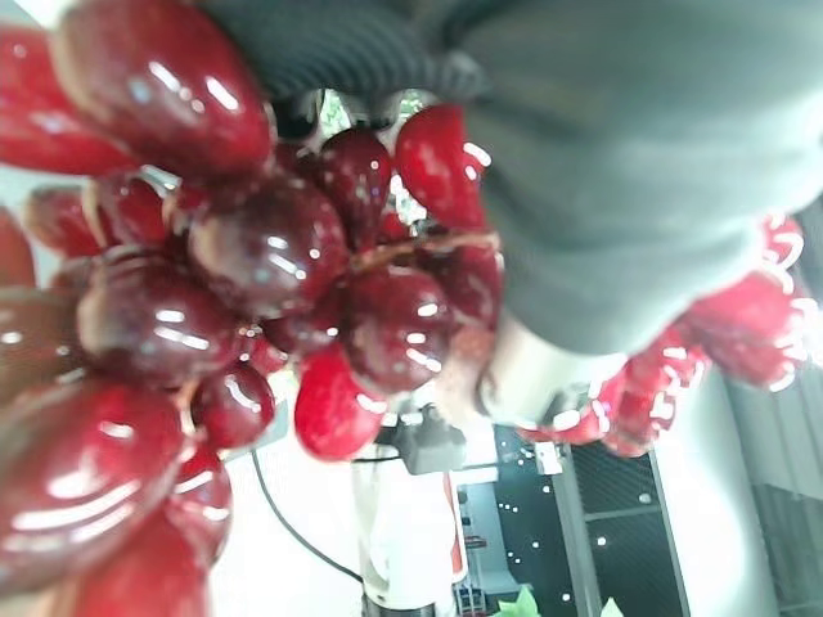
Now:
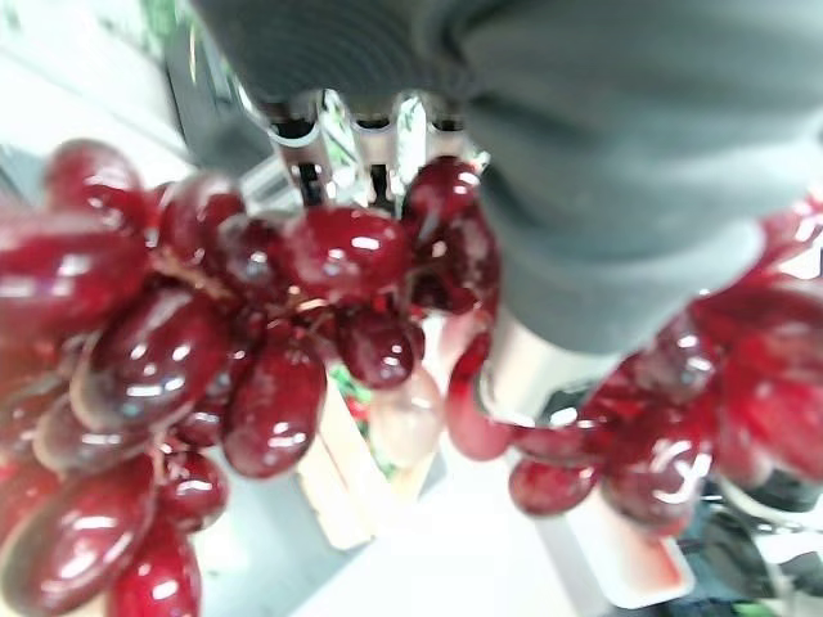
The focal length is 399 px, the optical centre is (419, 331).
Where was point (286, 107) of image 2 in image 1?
on the gripper
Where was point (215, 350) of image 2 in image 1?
moved
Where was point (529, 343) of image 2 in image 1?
on the gripper
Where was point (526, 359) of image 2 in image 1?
on the gripper
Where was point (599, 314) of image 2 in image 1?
on the gripper
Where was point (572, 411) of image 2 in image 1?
on the gripper
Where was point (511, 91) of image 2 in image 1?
on the gripper
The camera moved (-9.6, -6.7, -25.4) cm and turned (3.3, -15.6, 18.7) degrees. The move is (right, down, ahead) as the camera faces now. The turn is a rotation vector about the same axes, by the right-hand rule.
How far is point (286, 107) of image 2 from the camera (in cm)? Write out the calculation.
Same point in image 1: it moves with the camera, so can't triangulate
Depth ≈ 9.9 cm
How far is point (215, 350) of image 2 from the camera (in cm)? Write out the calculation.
Same point in image 1: it moved, so can't triangulate
Depth ≈ 8.9 cm
